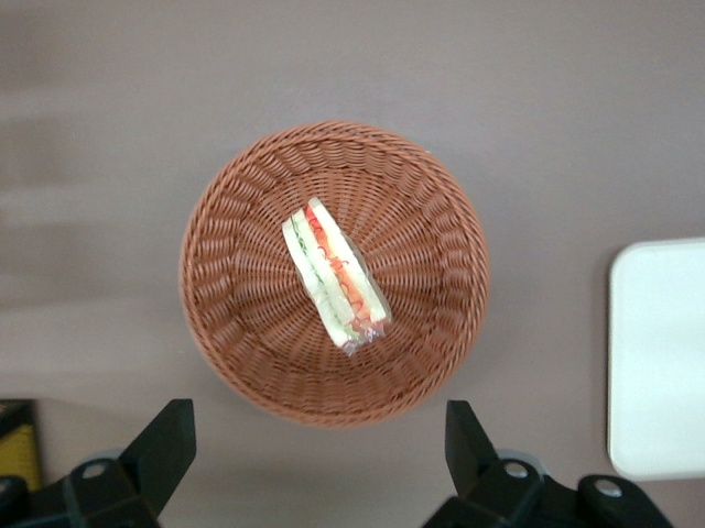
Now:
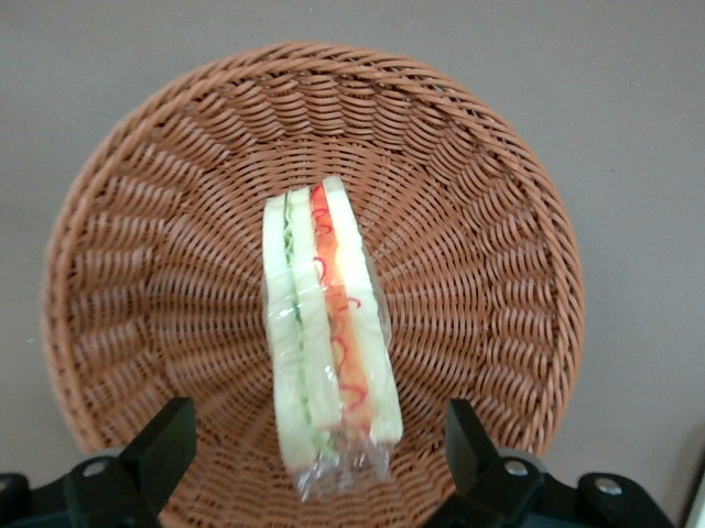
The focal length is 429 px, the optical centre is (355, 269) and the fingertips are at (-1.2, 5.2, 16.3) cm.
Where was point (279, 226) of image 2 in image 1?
[293, 236]
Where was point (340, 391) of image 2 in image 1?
[351, 305]
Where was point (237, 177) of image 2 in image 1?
[260, 217]
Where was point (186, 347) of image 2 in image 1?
[268, 323]
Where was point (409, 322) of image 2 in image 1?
[388, 263]
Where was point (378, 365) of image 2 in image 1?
[364, 287]
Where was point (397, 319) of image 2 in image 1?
[380, 264]
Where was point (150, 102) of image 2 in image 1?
[203, 198]
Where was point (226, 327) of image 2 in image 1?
[286, 303]
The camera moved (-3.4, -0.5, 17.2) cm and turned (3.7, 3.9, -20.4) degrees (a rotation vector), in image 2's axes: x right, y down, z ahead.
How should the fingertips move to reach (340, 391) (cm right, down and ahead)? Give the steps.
Same point in image 1: (351, 305)
Lens distortion: small
With the camera's turn undone = (351, 305) rotated by (-3.7, -3.9, 20.4) degrees = (305, 324)
Parallax in y = 324 - 391 = -67 px
Pixels from centre = 324 - 269 = 55 px
Depth = (focal length · move down - pixels from centre · move ahead) / parallax = (429 · (-0.5) - 55 · 17.2) / (-67) = (-214.5 - 946) / (-67) = -1160.5 / (-67) = 17.3 cm
Right of the camera = (x - centre x) · depth / focal length = (340 - 355) · 17.3 / 429 = -0.6 cm
Down from the camera = (y - centre y) · depth / focal length = (391 - 269) · 17.3 / 429 = 4.9 cm
Offset = (right, down, depth) - fingertips = (-0.6, 4.9, 17.3) - (-1.2, 5.2, 16.3) = (0.6, -0.3, 1.0) cm
Between the fingers? maybe
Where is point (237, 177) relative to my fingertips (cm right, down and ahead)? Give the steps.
Same point in image 1: (260, 217)
Lens distortion: small
With the camera's turn undone = (260, 217) rotated by (-3.7, -3.9, 20.4) degrees = (250, 209)
Parallax in y = 209 - 177 = 32 px
Pixels from centre = 209 - 269 = -60 px
Depth = (focal length · move down - pixels from centre · move ahead) / parallax = (429 · (-0.5) - (-60) · 17.2) / 32 = (-214.5 - (-1032)) / 32 = 817.5 / 32 = 25.5 cm
Right of the camera = (x - centre x) · depth / focal length = (237 - 355) · 25.5 / 429 = -7.0 cm
Down from the camera = (y - centre y) · depth / focal length = (177 - 269) · 25.5 / 429 = -5.5 cm
Offset = (right, down, depth) - fingertips = (-7.0, -5.5, 25.5) - (-1.2, 5.2, 16.3) = (-5.8, -10.7, 9.2) cm
Between the fingers? no
